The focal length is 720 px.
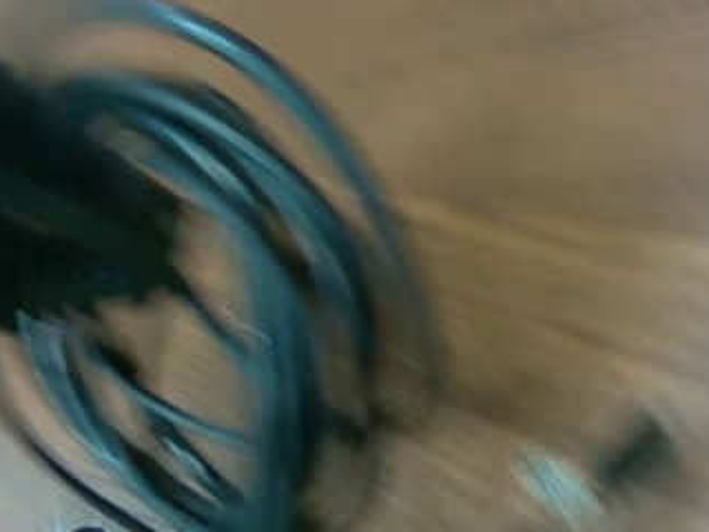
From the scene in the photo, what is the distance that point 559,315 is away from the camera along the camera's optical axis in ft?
0.882

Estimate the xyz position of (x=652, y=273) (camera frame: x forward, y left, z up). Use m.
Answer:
(0.248, -0.103, -0.003)

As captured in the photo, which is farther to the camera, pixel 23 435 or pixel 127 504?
pixel 23 435

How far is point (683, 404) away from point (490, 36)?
0.606 ft

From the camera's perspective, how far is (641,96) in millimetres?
270

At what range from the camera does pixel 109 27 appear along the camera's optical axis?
2.161 feet

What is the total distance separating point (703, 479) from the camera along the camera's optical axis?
0.719 ft

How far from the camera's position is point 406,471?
11.69 inches

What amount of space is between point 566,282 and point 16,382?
0.499 meters

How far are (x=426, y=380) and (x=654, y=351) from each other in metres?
0.096

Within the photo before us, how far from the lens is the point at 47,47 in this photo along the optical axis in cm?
76.8

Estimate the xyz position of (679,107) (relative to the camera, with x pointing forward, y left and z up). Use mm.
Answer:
(259, -115, 56)

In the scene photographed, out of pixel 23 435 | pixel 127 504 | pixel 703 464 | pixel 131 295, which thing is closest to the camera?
pixel 131 295

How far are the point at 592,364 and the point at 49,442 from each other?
16.80 inches

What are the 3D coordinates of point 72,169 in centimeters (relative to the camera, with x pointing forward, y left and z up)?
(13.9, 5.5, 1.8)

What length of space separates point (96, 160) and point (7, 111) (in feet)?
0.060

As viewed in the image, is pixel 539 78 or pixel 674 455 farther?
pixel 539 78

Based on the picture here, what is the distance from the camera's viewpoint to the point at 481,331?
0.290m

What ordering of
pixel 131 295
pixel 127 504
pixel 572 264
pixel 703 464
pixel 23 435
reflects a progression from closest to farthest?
pixel 131 295 → pixel 703 464 → pixel 572 264 → pixel 127 504 → pixel 23 435

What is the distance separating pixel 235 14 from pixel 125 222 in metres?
0.400

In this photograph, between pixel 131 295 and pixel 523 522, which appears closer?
pixel 131 295

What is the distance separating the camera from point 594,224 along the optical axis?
0.883ft

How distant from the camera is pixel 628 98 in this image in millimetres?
274
